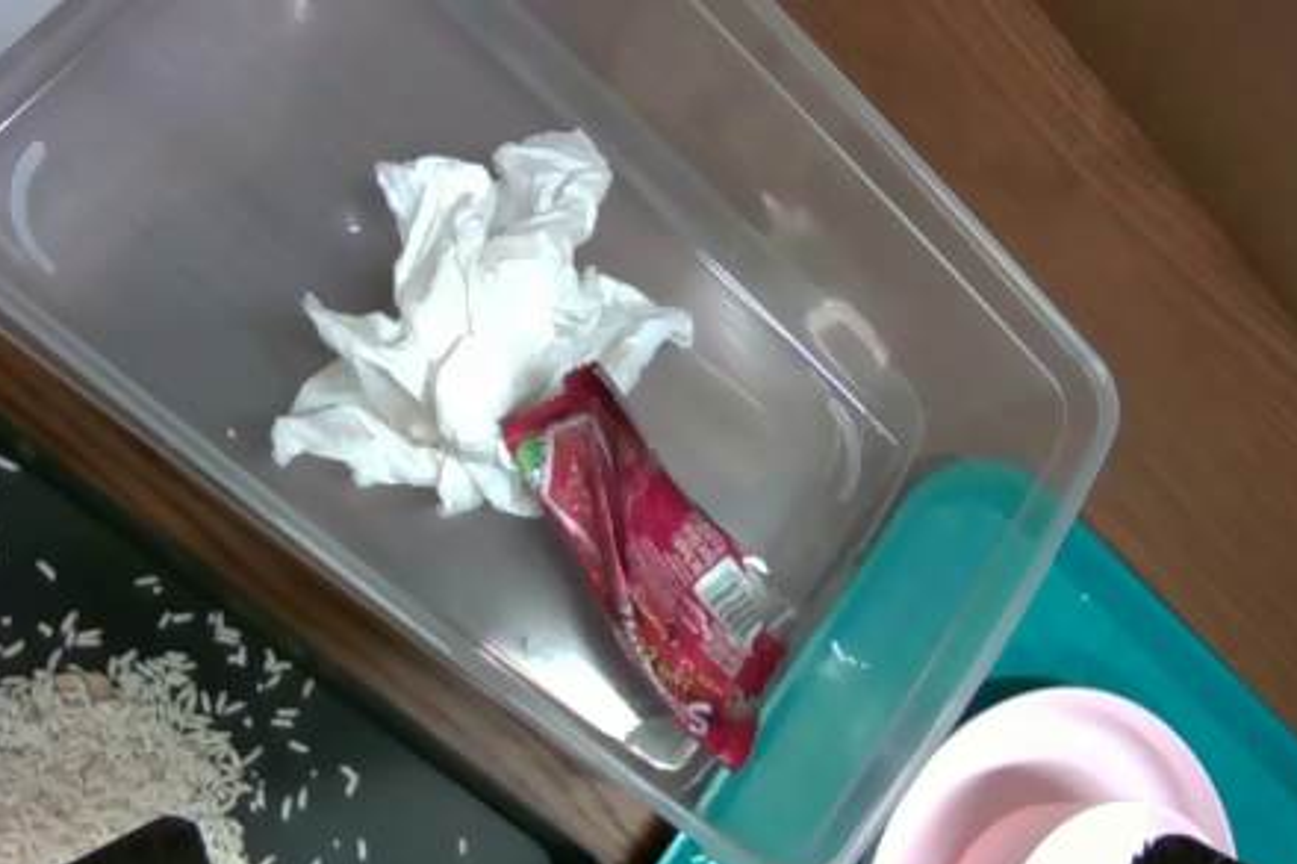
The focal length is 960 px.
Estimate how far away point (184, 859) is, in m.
0.090
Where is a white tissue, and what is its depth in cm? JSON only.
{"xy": [467, 325], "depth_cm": 27.3}
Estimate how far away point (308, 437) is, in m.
0.278
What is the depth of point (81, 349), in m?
0.262
